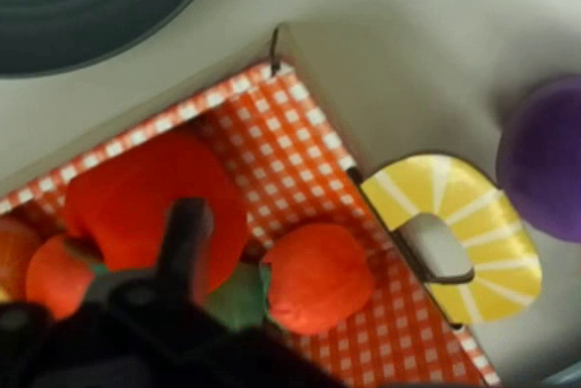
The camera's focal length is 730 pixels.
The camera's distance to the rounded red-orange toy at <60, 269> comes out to 33.9 cm.
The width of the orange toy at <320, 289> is 5.1 cm.
